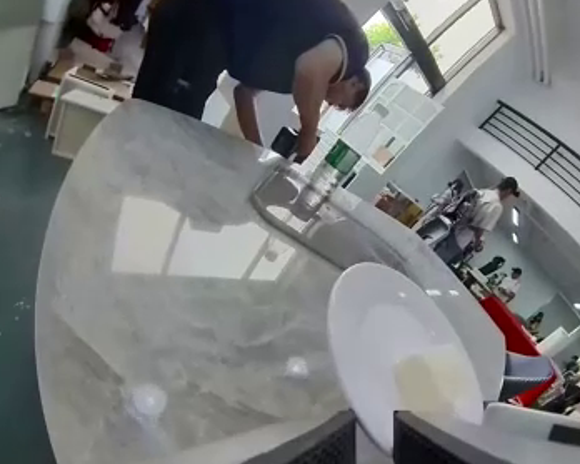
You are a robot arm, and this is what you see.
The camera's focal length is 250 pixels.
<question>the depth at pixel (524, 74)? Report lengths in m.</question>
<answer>Around 3.371 meters.</answer>
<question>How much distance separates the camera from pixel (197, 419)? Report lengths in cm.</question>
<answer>Around 10.7 centimeters.</answer>
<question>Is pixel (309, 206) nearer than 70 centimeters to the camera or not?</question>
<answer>Yes.</answer>
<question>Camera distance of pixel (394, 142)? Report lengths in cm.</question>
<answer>Around 300.0 centimeters.</answer>
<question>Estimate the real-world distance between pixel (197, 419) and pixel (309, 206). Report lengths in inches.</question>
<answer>Around 14.8 inches.</answer>
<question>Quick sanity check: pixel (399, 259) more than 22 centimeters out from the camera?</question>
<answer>Yes.</answer>
